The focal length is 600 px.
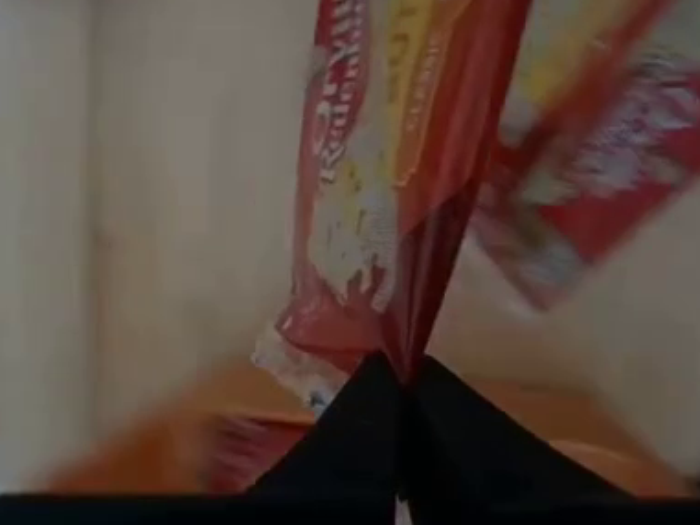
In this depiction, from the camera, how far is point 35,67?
28.2cm

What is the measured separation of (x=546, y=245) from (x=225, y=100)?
0.164 metres

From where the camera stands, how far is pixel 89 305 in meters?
0.305

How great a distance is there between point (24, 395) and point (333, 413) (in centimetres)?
30.3

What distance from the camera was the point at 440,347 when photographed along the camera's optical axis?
29.7cm

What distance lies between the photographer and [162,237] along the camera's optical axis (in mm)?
295

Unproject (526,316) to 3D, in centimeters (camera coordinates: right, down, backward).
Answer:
(8.6, 2.7, -29.1)

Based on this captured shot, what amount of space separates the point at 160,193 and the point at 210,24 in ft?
0.269

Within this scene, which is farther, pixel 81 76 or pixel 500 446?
pixel 81 76

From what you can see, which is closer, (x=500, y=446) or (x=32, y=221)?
(x=500, y=446)

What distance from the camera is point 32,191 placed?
0.967 ft

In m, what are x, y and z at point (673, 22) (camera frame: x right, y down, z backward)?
(0.136, -0.101, -0.251)

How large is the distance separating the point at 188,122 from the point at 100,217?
6.6 cm

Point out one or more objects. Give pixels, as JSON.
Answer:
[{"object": "red popcorn bag", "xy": [408, 125]}]

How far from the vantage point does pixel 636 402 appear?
0.297 m

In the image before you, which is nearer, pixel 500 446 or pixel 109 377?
pixel 500 446

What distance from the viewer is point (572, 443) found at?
236mm

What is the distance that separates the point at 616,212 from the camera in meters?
0.270
